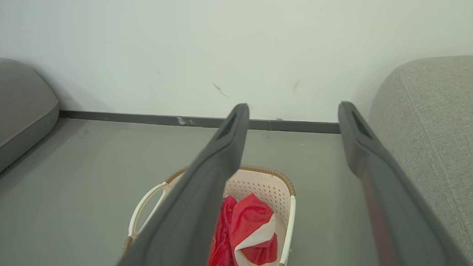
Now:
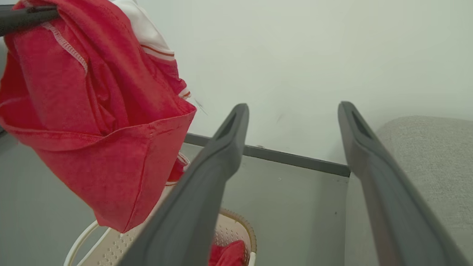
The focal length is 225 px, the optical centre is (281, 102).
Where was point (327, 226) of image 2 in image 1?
[353, 178]
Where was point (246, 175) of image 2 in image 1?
[271, 146]
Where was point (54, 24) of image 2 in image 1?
moved
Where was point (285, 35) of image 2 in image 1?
[291, 5]
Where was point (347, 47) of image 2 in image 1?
[350, 7]
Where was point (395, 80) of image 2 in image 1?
[398, 32]
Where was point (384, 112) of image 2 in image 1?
[392, 65]
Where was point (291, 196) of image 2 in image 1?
[315, 158]
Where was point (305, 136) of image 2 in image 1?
[321, 101]
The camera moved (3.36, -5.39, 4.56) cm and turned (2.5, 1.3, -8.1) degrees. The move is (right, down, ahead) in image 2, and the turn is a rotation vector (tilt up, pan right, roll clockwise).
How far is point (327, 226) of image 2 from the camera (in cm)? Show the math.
Match in image 1: (353, 178)
Lens distortion: small
Without the rotation = (353, 178) rotated by (-2.5, -1.3, 8.1) degrees = (336, 198)
Shift in y = 198 - 226 = -28 px
Pixels from centre = 198 - 102 = 96 px
Depth = (focal length * move down - pixels from centre * move ahead) / shift = (225 * (-5.39) - 96 * 4.56) / (-28) = (-1212.75 - 437.76) / (-28) = -1650.51 / (-28) = 58.9 cm
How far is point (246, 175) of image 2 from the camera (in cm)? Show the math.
Match in image 1: (271, 146)
Lens distortion: small
Without the rotation = (271, 146) rotated by (-2.5, -1.3, 8.1) degrees = (259, 154)
Shift in y = 154 - 175 = -21 px
Pixels from centre = 154 - 102 = 52 px
Depth = (focal length * move down - pixels from centre * move ahead) / shift = (225 * (-5.39) - 52 * 4.56) / (-21) = (-1212.75 - 237.12) / (-21) = -1449.87 / (-21) = 69.0 cm
